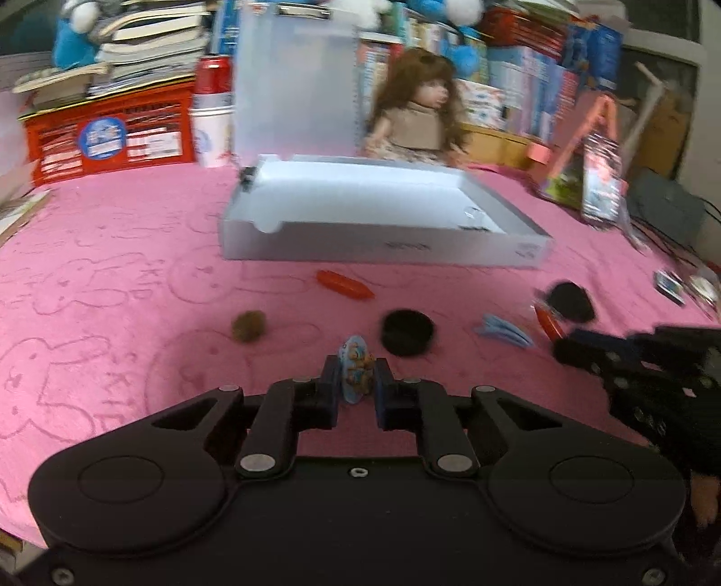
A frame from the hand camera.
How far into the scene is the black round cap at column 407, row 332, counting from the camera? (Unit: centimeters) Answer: 20 cm
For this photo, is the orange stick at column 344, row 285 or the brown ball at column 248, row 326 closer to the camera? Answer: the brown ball
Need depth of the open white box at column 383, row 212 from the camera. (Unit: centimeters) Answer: 36 cm
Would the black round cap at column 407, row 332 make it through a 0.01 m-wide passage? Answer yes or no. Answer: no
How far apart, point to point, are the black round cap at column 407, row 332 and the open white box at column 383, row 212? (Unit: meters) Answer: 0.20 m
